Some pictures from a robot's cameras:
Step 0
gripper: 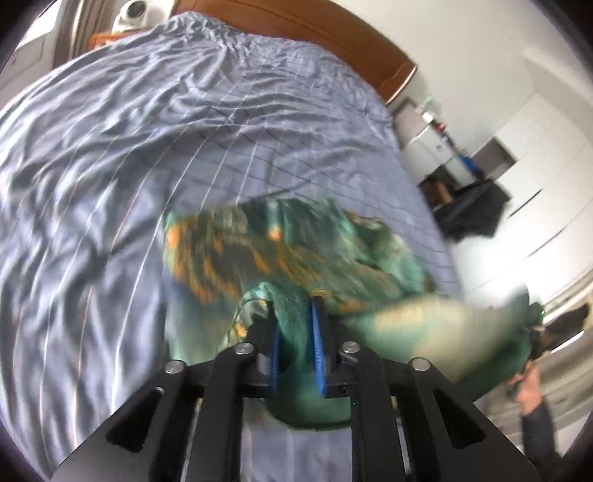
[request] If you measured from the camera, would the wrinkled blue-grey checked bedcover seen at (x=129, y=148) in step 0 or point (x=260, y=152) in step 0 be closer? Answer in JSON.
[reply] {"value": "wrinkled blue-grey checked bedcover seen at (x=129, y=148) in step 0"}
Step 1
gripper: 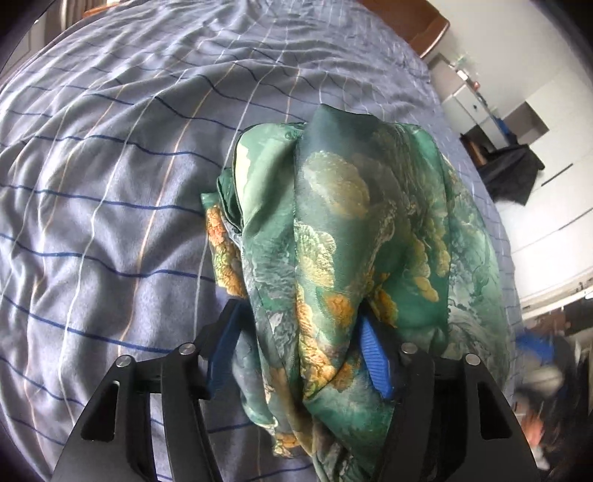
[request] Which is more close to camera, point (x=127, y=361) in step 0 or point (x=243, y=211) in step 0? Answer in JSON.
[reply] {"value": "point (x=127, y=361) in step 0"}
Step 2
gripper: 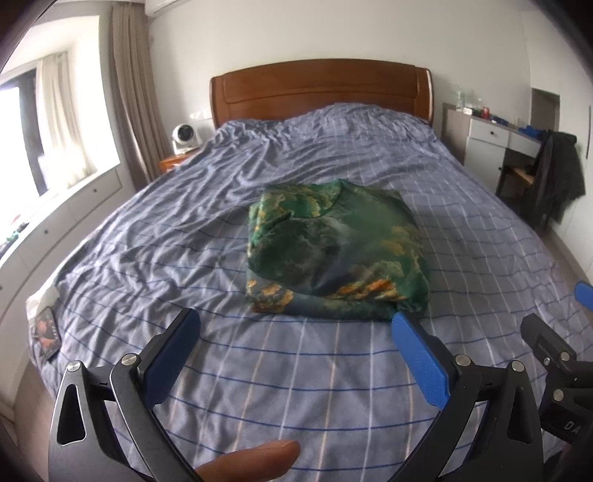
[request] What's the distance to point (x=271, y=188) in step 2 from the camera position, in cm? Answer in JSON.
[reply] {"value_cm": 42.6}
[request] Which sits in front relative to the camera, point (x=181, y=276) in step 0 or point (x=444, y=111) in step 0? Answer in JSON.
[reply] {"value": "point (x=181, y=276) in step 0"}
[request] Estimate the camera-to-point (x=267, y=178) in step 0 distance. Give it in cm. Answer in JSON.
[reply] {"value_cm": 40.5}
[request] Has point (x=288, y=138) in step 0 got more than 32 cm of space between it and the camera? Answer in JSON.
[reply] {"value": true}
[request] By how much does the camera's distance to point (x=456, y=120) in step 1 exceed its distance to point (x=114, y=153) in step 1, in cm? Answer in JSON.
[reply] {"value_cm": 110.3}
